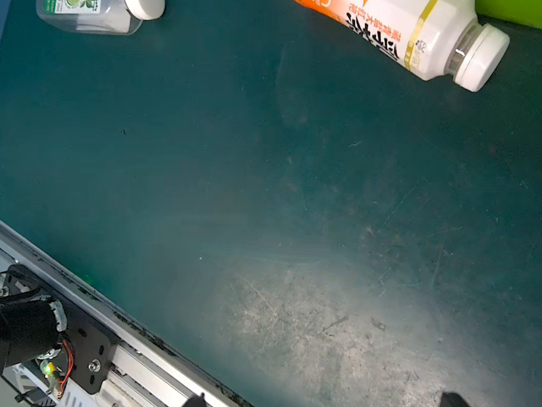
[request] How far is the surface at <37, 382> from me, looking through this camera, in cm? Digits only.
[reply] 48.2
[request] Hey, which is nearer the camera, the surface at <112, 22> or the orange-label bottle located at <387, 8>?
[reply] orange-label bottle located at <387, 8>
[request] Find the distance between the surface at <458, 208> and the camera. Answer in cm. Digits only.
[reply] 26.5
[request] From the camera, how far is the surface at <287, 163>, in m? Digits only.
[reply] 0.339
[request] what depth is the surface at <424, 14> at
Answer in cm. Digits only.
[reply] 23.3
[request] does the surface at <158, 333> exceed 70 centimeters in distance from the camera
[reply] No
